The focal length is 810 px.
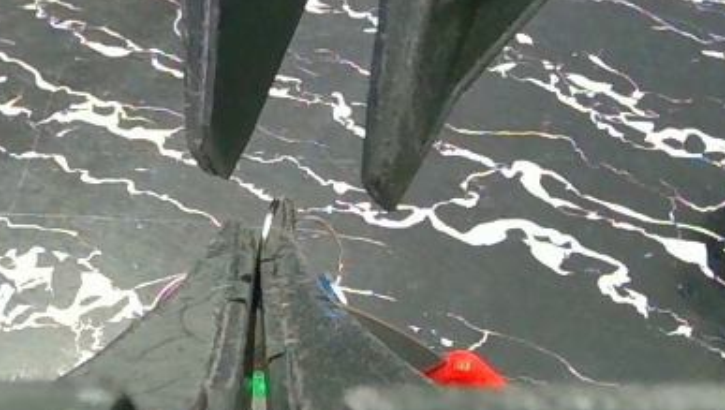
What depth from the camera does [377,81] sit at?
0.474 feet

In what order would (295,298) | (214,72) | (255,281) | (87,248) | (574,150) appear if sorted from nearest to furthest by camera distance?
(295,298) < (255,281) < (214,72) < (87,248) < (574,150)

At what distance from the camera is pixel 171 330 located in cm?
9.3

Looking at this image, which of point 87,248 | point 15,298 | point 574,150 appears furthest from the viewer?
point 574,150

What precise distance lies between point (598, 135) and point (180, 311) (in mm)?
360

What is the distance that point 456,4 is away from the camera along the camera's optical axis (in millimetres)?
154

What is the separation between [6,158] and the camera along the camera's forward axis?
0.376 m

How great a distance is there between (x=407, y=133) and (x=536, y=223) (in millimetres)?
246

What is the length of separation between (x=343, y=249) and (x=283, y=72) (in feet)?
0.428

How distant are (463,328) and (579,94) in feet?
0.576

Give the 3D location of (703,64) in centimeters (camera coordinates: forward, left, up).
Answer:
(48.0, -19.3, 8.1)

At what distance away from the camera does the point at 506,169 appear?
0.404 meters

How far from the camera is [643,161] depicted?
41.6 cm

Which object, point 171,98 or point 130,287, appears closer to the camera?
point 130,287

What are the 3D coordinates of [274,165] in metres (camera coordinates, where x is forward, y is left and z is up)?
(0.391, 0.043, 0.019)

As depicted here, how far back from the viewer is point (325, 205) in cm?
37.6

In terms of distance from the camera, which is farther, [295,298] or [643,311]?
[643,311]

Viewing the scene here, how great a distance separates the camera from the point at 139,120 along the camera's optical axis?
1.326 ft

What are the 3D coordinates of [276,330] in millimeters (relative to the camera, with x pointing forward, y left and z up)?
(96, 10, -15)

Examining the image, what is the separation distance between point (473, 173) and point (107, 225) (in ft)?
0.570

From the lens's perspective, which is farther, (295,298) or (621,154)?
(621,154)

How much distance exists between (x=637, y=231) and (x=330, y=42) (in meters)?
0.196

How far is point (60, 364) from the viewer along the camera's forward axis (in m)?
0.304
